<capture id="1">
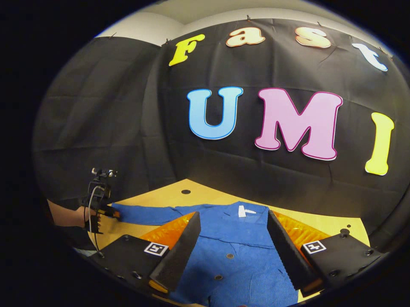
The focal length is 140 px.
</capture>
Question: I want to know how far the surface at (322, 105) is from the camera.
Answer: Looking through the camera, the surface at (322, 105) is about 35 cm away.

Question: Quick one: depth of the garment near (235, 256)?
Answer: Relative to the camera, the garment near (235, 256) sits at a depth of 29 cm.

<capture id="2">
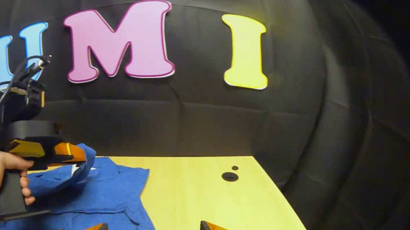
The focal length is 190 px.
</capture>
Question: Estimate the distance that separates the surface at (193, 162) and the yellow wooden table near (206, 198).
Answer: The straight-line distance between the surface at (193, 162) and the yellow wooden table near (206, 198) is 21 cm.

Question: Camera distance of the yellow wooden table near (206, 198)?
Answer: The yellow wooden table near (206, 198) lies at roughly 44 cm from the camera.

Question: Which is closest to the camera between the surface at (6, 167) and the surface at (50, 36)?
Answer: Looking at the surface at (6, 167) and the surface at (50, 36), the camera sits closer to the surface at (6, 167).

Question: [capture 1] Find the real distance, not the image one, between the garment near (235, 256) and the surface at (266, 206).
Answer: distance from the garment near (235, 256) to the surface at (266, 206) is roughly 34 cm

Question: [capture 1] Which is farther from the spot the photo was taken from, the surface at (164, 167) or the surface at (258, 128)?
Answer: For the surface at (164, 167) versus the surface at (258, 128), the deeper object is the surface at (164, 167).

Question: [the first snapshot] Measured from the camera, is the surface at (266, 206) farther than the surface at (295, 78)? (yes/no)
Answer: Yes

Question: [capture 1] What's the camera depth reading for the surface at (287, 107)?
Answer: The camera is separated from the surface at (287, 107) by 46 cm.

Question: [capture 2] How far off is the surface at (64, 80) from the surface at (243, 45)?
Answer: In the real scene, the surface at (243, 45) and the surface at (64, 80) are separated by 63 cm, point to point.

